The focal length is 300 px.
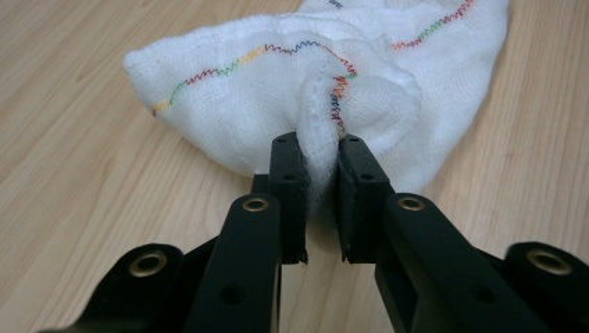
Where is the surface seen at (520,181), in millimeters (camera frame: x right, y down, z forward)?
(103, 6, 136)

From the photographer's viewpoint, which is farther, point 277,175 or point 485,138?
point 485,138

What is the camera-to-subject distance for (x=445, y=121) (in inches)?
5.37

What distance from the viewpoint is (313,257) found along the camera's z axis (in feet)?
0.44

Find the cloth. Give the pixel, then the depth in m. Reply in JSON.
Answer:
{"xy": [243, 104], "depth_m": 0.125}

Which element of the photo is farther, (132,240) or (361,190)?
(132,240)

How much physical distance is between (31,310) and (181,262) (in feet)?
0.45

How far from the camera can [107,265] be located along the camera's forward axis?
14.4 cm

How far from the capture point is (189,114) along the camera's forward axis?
0.432 feet

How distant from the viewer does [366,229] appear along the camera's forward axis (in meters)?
0.08

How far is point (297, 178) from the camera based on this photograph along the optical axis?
3.14 inches

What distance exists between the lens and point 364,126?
11.7 cm

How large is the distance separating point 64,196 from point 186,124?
0.293 feet

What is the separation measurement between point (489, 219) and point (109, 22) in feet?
0.91

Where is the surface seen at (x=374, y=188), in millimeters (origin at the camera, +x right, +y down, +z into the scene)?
(21, 5, 78)

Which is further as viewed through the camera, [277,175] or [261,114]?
[261,114]

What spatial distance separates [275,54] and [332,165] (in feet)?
0.19

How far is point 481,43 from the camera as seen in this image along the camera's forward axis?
0.16m
